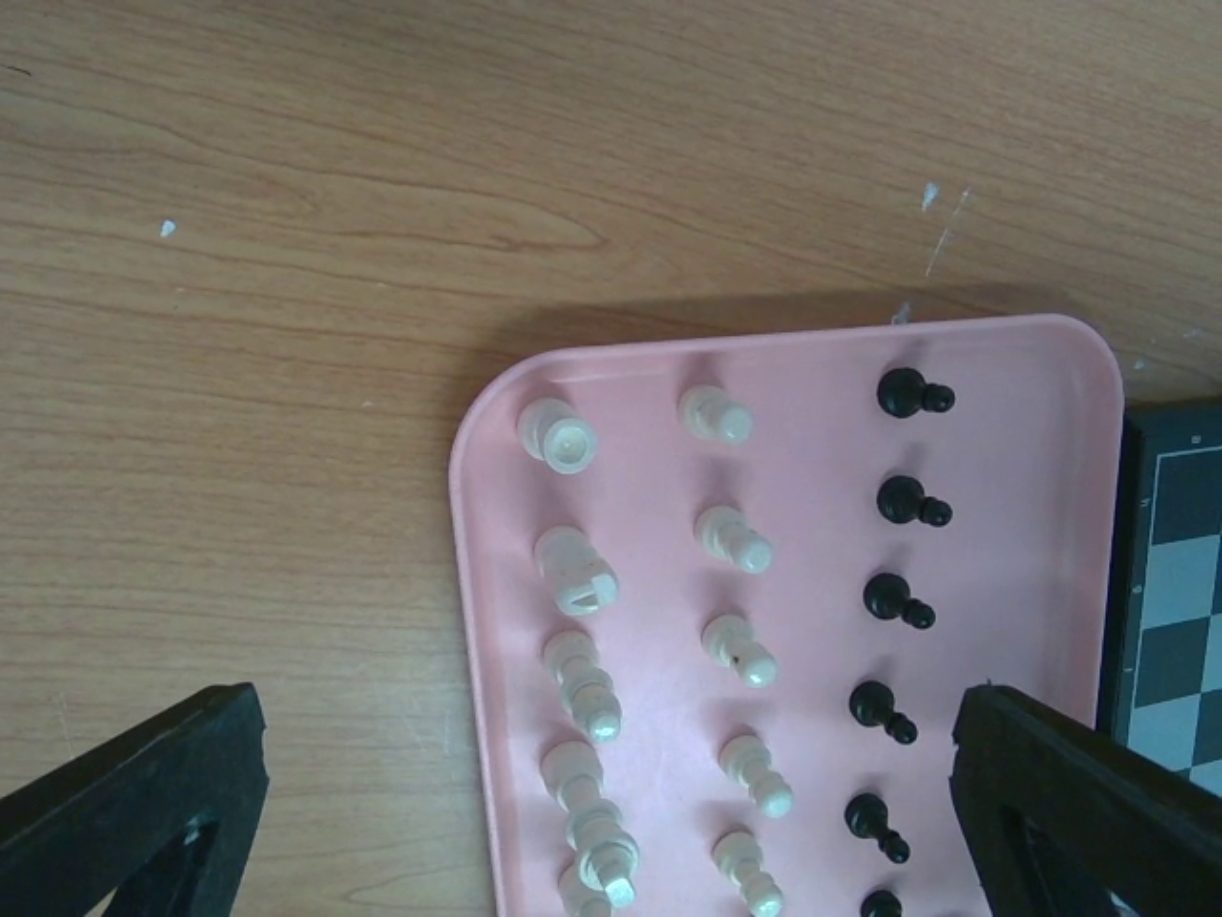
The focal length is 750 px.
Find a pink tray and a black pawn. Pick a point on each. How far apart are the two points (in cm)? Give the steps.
Pink tray: at (1020, 457), depth ~ 25.3 cm
Black pawn: at (902, 495), depth ~ 23.8 cm
Offset in the image plane ~ 4.8 cm
Depth offset = 25.3 - 23.8 = 1.5 cm
Straight-line distance = sqrt(offset in the image plane**2 + depth offset**2) = sqrt(4.8**2 + 1.5**2) = 5.0 cm
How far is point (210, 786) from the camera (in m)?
0.083
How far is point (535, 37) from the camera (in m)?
0.191
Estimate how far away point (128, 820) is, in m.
0.069
